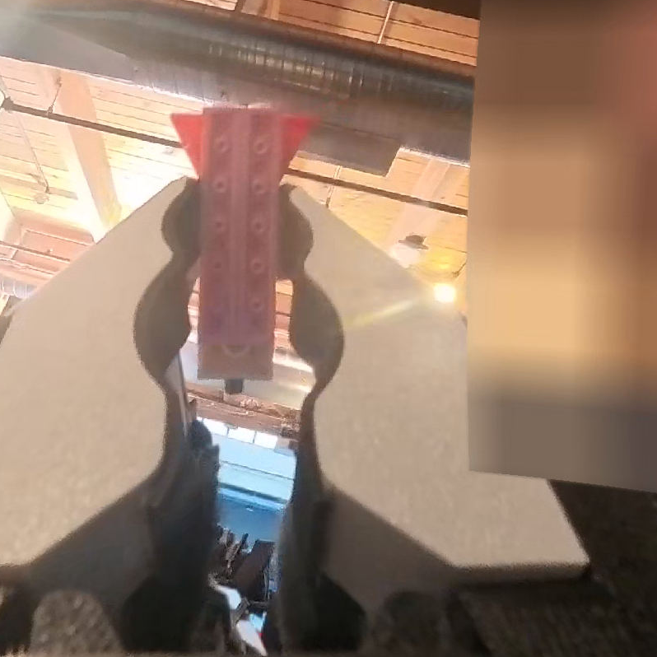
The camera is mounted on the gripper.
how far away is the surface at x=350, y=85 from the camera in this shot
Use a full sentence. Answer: From where the picture was taken, the surface at x=350, y=85 is about 266.5 cm away.
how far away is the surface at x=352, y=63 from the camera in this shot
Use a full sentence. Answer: From where the picture was taken, the surface at x=352, y=63 is about 264.1 cm away.
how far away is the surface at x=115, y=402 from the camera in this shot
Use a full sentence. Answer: From where the picture was taken, the surface at x=115, y=402 is about 8.0 cm away.
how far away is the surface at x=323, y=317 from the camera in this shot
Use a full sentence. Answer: From where the picture was taken, the surface at x=323, y=317 is about 10.1 cm away.
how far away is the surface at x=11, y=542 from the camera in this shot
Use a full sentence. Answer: From where the picture was taken, the surface at x=11, y=542 is about 6.5 cm away.
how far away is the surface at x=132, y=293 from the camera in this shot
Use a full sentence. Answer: From where the picture was taken, the surface at x=132, y=293 is about 9.7 cm away.
